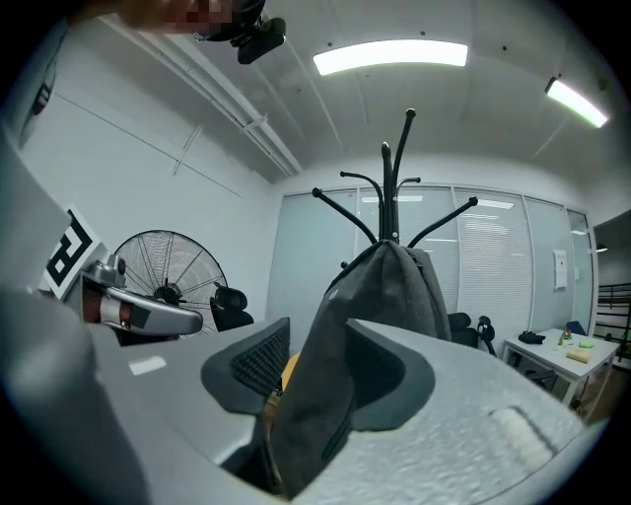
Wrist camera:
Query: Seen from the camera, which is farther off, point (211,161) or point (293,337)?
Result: Point (293,337)
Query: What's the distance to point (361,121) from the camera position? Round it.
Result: 1.6 m
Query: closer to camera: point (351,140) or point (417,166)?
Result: Point (417,166)
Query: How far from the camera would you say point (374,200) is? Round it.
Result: 1.6 m
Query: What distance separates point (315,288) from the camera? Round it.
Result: 1.6 m
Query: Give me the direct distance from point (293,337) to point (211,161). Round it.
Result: 2.2 m
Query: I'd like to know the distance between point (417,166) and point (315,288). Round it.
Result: 1.8 m
